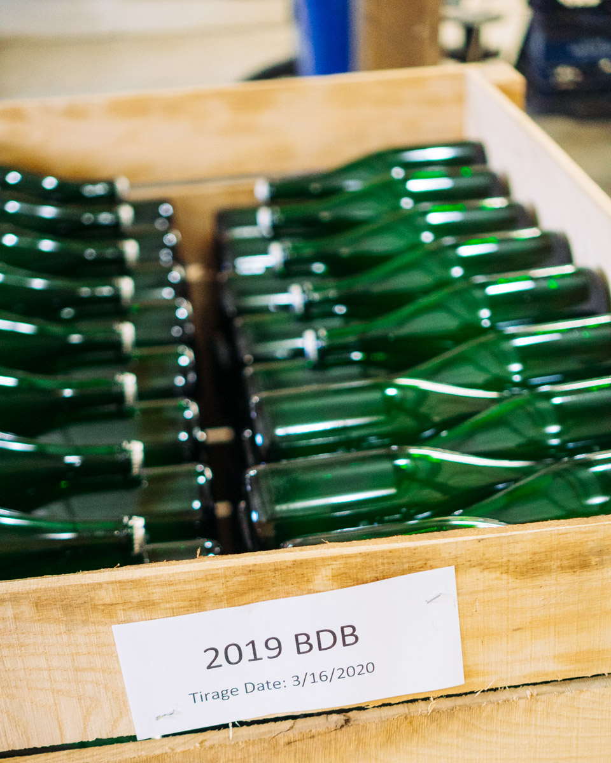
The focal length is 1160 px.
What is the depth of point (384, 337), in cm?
122.5
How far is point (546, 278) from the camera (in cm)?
121.2
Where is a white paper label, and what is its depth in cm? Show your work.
Location: (293, 652)
Edges: (127, 683), (457, 625)
Size in the image = sqrt((457 - 127)^2 + (683 - 625)^2) = 335 px
Actual size: about 25.6 cm
Depth = focal length * actual size / size in the image = 1160 * 25.6 / 335 = 88.6 cm
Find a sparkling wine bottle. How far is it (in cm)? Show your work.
Location: (368, 488)
Edges: (242, 508), (540, 465)
Size in the image = sqrt((540 - 242)^2 + (508 - 465)^2) = 301 px
Actual size: about 26.2 cm
Depth = focal length * actual size / size in the image = 1160 * 26.2 / 301 = 101.0 cm
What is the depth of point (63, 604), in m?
0.850
